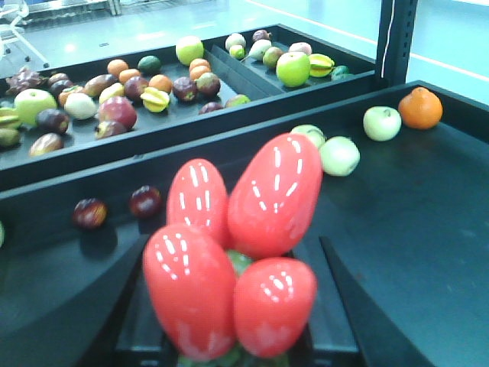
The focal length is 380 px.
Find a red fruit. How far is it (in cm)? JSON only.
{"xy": [273, 196], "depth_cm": 10.8}
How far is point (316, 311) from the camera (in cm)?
8.6
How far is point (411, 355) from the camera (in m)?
0.073
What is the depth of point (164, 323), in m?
0.086
